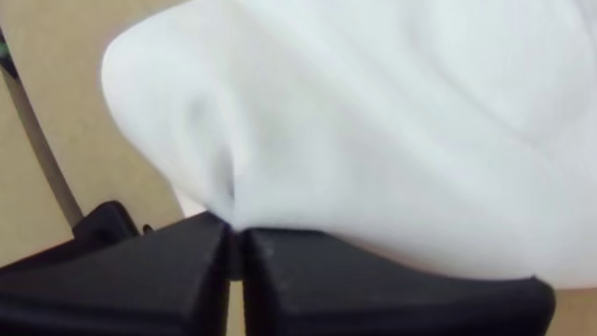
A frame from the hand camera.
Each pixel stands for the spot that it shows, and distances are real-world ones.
the spot at column 358, row 47 to the spot at column 50, row 181 straight line ... 21.2 centimetres
the spot at column 532, row 30 distance from viewpoint ... 10.5 centimetres
camera range to the spot at column 394, row 24 ... 12.0 centimetres
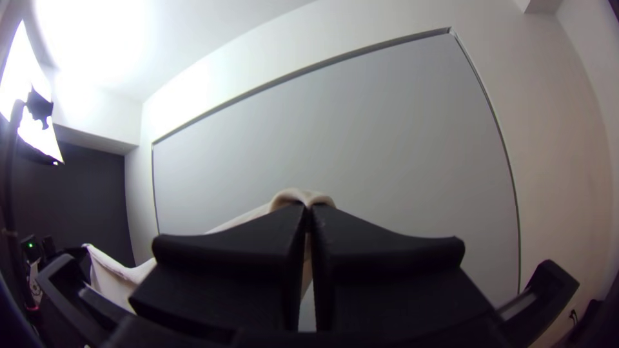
the spot at column 270, row 132 to the spot at column 149, row 142 straight line ... 103.6 centimetres
the spot at column 361, row 58 distance from viewpoint ... 85.1 centimetres
camera range to the spot at column 270, row 132 ... 93.3 centimetres
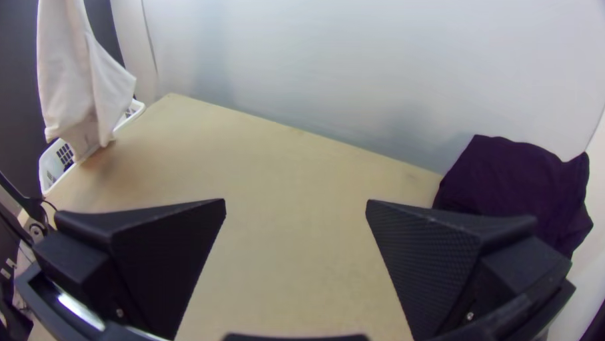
the spot at column 372, row 215 to the spot at column 387, row 52 straight line ... 50.4 centimetres
the spot at column 120, row 44 distance from viewpoint ... 103.2 centimetres
camera range to the spot at column 264, row 80 ... 70.0 centimetres
